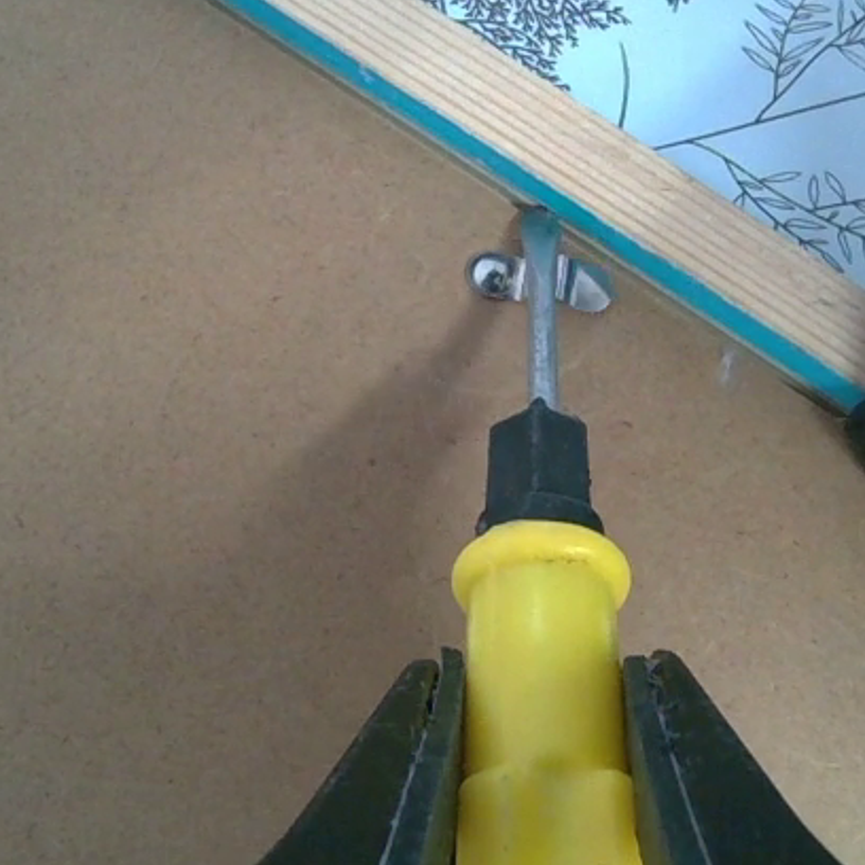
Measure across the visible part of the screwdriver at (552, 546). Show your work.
Physical size ≈ 1.6 cm
Edges: (464, 548), (615, 546)
Size in the image = sqrt((615 - 464)^2 + (548 - 546)^2) = 151 px
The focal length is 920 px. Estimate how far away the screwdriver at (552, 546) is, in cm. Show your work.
Distance from the camera = focal length * physical size / size in the image = 920 * 1.6 / 151 = 9.7 cm
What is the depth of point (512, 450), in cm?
10.8
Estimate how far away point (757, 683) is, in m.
0.134
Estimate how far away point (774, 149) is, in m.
0.168
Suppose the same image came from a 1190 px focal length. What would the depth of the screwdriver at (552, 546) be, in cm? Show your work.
Distance from the camera = focal length * physical size / size in the image = 1190 * 1.6 / 151 = 12.6 cm
